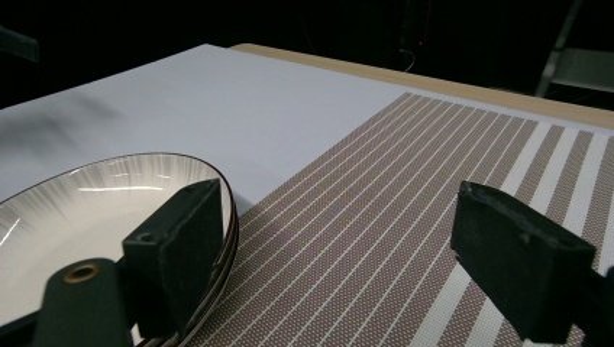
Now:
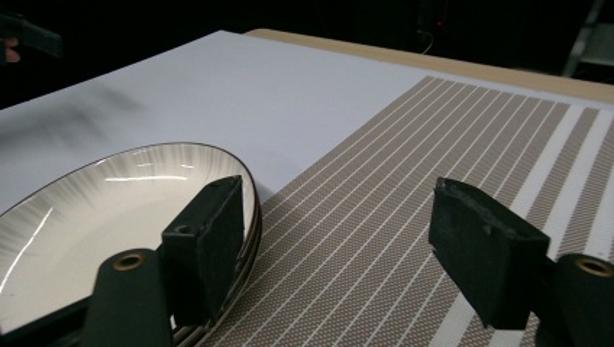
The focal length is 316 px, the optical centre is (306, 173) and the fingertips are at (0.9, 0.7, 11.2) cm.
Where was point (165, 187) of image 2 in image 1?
[142, 197]
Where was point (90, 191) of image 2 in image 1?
[62, 201]
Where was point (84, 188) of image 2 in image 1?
[56, 198]
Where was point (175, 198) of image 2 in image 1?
[152, 209]
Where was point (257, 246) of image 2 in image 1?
[232, 257]
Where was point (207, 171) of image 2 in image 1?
[185, 181]
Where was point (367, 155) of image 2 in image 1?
[347, 166]
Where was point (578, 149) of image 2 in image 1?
[546, 164]
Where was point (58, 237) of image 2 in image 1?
[25, 249]
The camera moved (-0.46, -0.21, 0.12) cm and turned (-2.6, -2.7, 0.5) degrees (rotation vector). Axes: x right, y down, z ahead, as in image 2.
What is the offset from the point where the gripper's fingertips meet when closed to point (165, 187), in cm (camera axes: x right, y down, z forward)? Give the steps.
Match in image 1: (142, 197)
Lens distortion: small
Corrected for the turn = (142, 197) rotated by (2.6, 2.7, -0.5) degrees = (161, 184)
Shift in x = 161 − 165 = -4 px, too small to triangulate
Depth by eye ≈ 25.7 cm
Right of the camera = (x − centre x) × depth ÷ focal length = (165 − 306) × 25.7 ÷ 316 = -11.5 cm
Down from the camera = (y − centre y) × depth ÷ focal length = (187 − 173) × 25.7 ÷ 316 = 1.1 cm
From the fingertips = (right, down, depth) − fingertips = (-11.5, 1.1, 25.7) − (0.9, 0.7, 11.2) = (-12.4, 0.4, 14.5) cm
Is that point where the fingertips would close? no
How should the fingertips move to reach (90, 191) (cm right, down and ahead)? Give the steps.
Match in image 1: (62, 201)
Lens distortion: small
Corrected for the turn = (62, 201) rotated by (2.6, 2.7, -0.5) degrees = (86, 188)
Shift in x = 86 − 90 = -4 px, too small to triangulate
Depth by eye ≈ 24.3 cm
Right of the camera ≈ -16.8 cm
Down from the camera ≈ 1.4 cm
From the fingertips = (right, down, depth) − fingertips = (-16.8, 1.4, 24.3) − (0.9, 0.7, 11.2) = (-17.7, 0.7, 13.1) cm
Is that point where the fingertips would close? no
